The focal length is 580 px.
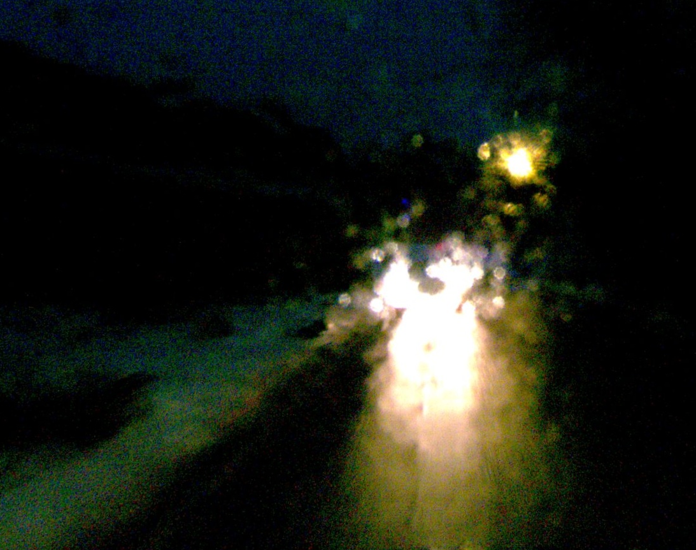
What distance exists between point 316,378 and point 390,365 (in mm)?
1286

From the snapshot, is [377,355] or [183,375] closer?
[183,375]

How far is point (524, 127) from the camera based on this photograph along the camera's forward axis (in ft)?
41.4

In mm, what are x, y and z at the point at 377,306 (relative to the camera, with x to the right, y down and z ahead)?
(1020, 1012, 19056)

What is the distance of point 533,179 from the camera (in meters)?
24.2

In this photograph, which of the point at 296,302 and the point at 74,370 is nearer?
the point at 74,370

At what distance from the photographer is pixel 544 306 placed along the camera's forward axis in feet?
46.3

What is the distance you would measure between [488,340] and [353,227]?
21.0 meters

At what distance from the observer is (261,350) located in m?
10.3

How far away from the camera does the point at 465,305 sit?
48.9 feet

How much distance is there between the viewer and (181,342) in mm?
11346

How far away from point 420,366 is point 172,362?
3.74 meters

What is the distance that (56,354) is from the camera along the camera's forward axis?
10.0 metres

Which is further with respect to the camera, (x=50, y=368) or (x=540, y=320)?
(x=540, y=320)

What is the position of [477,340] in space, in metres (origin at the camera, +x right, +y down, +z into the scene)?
(2.05, 1.03, 8.98)

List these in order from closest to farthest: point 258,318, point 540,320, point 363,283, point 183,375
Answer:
point 183,375 < point 540,320 < point 258,318 < point 363,283

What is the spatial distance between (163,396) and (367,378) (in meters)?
2.55

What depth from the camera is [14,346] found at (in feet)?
35.6

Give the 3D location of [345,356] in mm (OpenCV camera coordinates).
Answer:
(-5, 1360, 9888)

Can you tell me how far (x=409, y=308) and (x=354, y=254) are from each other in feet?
43.3

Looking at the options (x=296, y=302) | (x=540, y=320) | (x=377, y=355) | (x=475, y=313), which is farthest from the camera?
(x=296, y=302)

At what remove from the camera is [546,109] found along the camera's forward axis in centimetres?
1206

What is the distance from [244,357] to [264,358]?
0.31 metres
